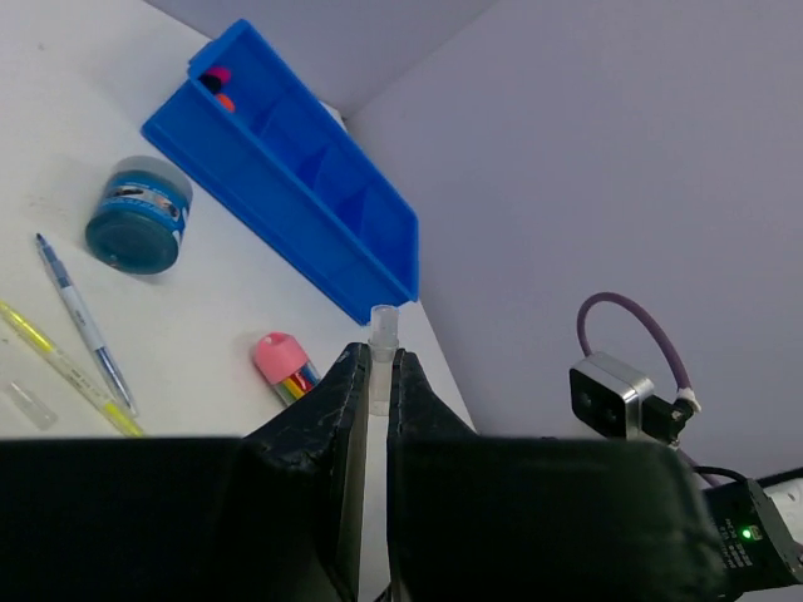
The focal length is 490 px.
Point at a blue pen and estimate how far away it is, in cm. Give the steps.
Pixel: (77, 307)
Opposite edges: (36, 233), (133, 414)
Size in the image = sqrt((133 - 36)**2 + (414 - 233)**2) = 205 px
True size ~ 14.2 cm
Depth = focal length * true size / size in the image = 490 * 14.2 / 205 = 33.9 cm
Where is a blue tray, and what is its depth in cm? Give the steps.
Pixel: (274, 159)
Opposite edges: (188, 71), (416, 299)
Size in the image = sqrt((416 - 188)**2 + (299 - 71)**2) = 322 px
True size ~ 33.5 cm
Depth = focal length * true size / size in the image = 490 * 33.5 / 322 = 51.0 cm
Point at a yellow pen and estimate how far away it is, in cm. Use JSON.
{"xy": [43, 345], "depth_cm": 31.1}
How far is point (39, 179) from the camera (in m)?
0.36
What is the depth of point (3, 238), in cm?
32.2
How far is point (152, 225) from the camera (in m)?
0.35
